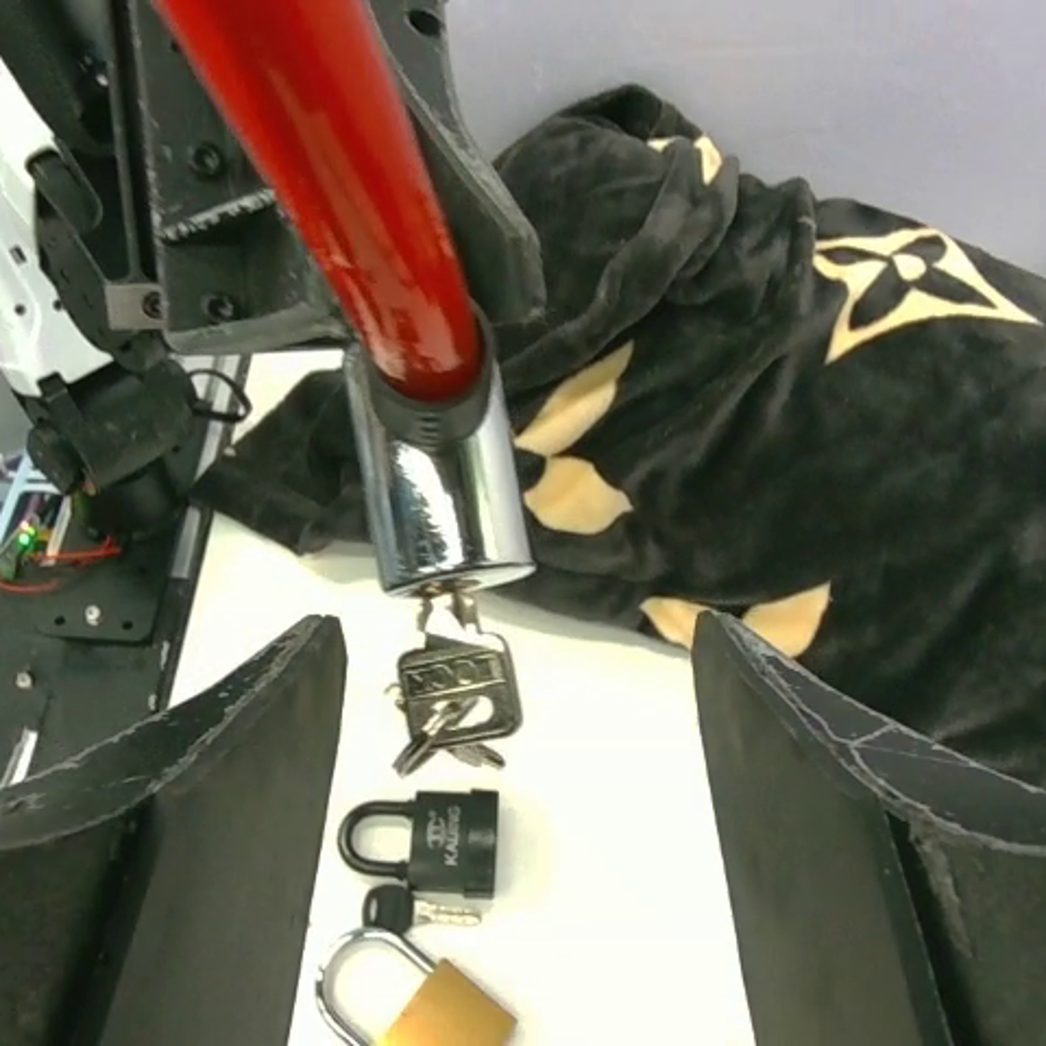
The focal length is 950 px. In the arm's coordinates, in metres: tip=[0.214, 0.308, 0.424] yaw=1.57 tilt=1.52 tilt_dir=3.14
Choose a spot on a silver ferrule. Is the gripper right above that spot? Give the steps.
Silver ferrule: pixel (447, 524)
Going straight down, the gripper lands at: (399, 1027)
Offset right in the picture: about -0.013 m (measured in the arm's xy plane; from this camera angle, the point appears right of the landing spot)
Offset up in the picture: about 0.007 m
Picture right, in the arm's axes = (cos(yaw), sin(yaw)) = (cos(1.57), sin(1.57)) = (0.001, 1.000)
Picture up, in the arm's axes = (-sin(yaw), cos(yaw)) = (-1.000, 0.001)
Move = offset right * picture right + offset up * picture up = -0.013 * (0.001, 1.000) + 0.007 * (-1.000, 0.001) = (-0.007, -0.013) m
Goal = tip + move = (0.214, 0.308) + (-0.007, -0.013) = (0.207, 0.295) m
Length of the move = sqrt((-0.007)^2 + (-0.013)^2) = 0.015 m
Lined up (within 0.02 m)? 0.015 < 0.02, so yes
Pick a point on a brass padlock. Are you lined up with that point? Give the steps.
Brass padlock: pixel (460, 1001)
Going straight down, the gripper lands at: (399, 1027)
Offset right in the picture: about 0.030 m
Offset up in the picture: about 0.011 m
Picture right, in the arm's axes = (cos(yaw), sin(yaw)) = (cos(1.57), sin(1.57)) = (0.001, 1.000)
Picture up, in the arm's axes = (-sin(yaw), cos(yaw)) = (-1.000, 0.001)
Move = offset right * picture right + offset up * picture up = 0.030 * (0.001, 1.000) + 0.011 * (-1.000, 0.001) = (-0.011, 0.030) m
Goal = tip + move = (0.214, 0.308) + (-0.011, 0.030) = (0.203, 0.338) m
Length of the move = sqrt((-0.011)^2 + 0.030^2) = 0.032 m
Lined up (within 0.02 m)? 0.032 >= 0.02, so no
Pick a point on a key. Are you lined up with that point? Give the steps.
Key: pixel (395, 909)
Going straight down, the gripper lands at: (399, 1027)
Offset right in the picture: about -0.007 m
Offset up in the picture: about 0.057 m
Picture right, in the arm's axes = (cos(yaw), sin(yaw)) = (cos(1.57), sin(1.57)) = (0.001, 1.000)
Picture up, in the arm's axes = (-sin(yaw), cos(yaw)) = (-1.000, 0.001)
Move = offset right * picture right + offset up * picture up = -0.007 * (0.001, 1.000) + 0.057 * (-1.000, 0.001) = (-0.057, -0.007) m
Goal = tip + move = (0.214, 0.308) + (-0.057, -0.007) = (0.157, 0.301) m
Length of the move = sqrt((-0.057)^2 + (-0.007)^2) = 0.057 m
Lined up (within 0.02 m)? 0.057 >= 0.02, so no
